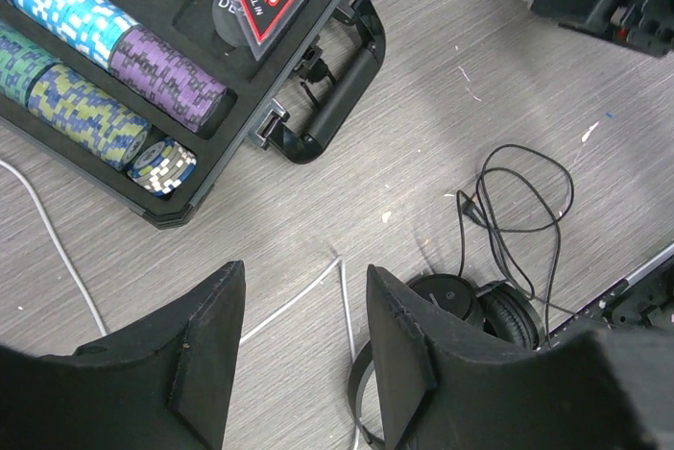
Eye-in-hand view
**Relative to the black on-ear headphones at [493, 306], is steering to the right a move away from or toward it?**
toward

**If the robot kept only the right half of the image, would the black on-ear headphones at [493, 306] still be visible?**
yes

